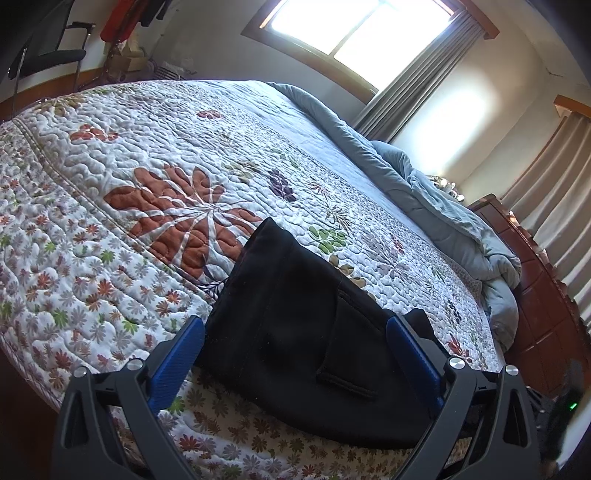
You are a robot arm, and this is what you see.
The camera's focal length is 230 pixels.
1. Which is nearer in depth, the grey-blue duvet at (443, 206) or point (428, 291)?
Point (428, 291)
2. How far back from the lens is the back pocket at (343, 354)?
19.1cm
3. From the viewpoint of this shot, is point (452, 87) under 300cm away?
Yes
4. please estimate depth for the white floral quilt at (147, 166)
21.8cm
